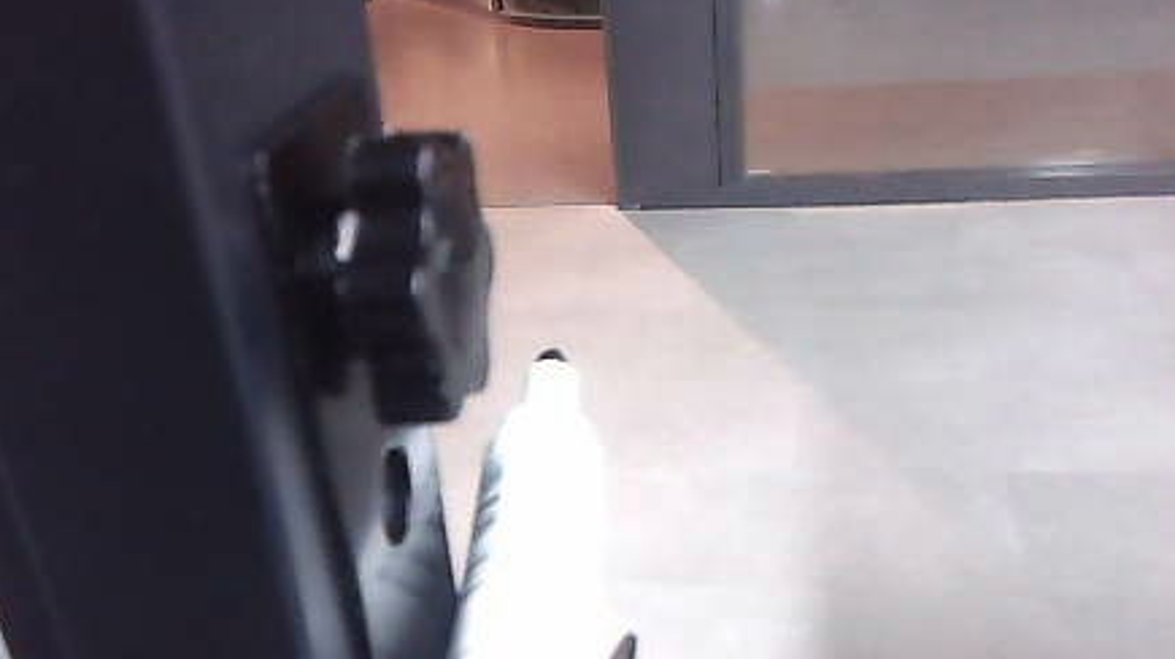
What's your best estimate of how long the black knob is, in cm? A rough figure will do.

2

